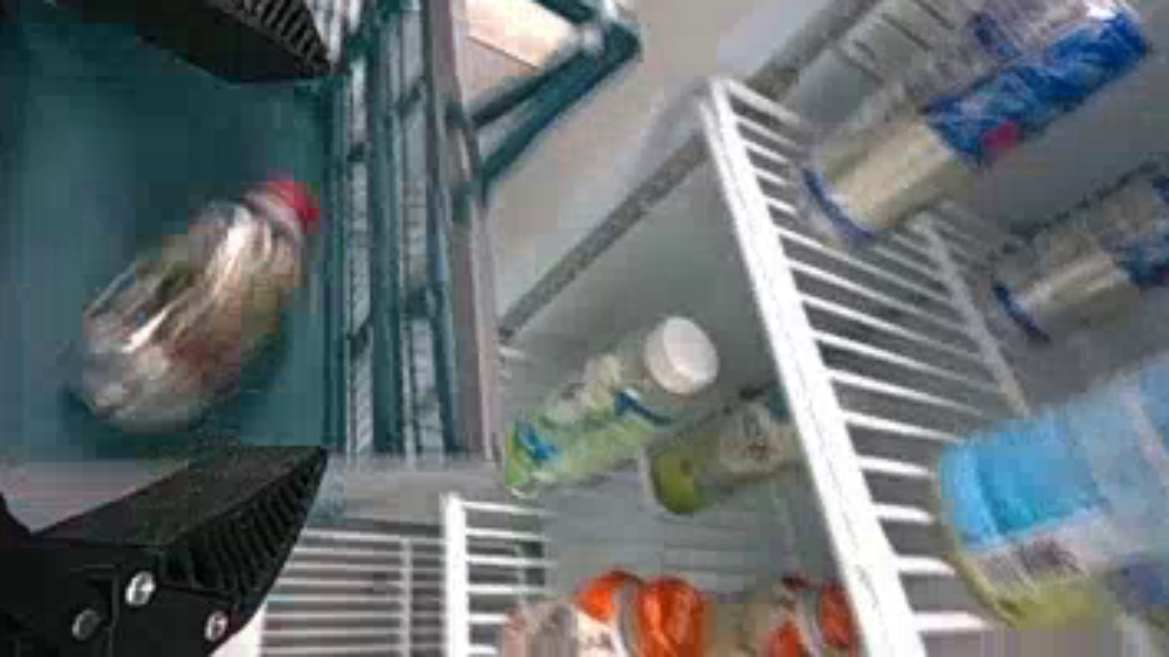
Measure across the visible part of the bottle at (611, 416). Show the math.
True span ≈ 5.6 cm
Opposite edges: (581, 374), (635, 449)
Span in the image = √((635 − 581)² + (449 − 374)²) = 92 px
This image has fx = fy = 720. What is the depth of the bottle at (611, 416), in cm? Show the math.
Depth = focal length × true span ÷ span in the image = 720 × 5.6 ÷ 92 = 43.8 cm
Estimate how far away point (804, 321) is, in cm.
26.3
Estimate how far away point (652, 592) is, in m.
0.352
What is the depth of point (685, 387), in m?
0.386
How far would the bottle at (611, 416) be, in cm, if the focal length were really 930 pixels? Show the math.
Depth = focal length × true span ÷ span in the image = 930 × 5.6 ÷ 92 = 56.6 cm
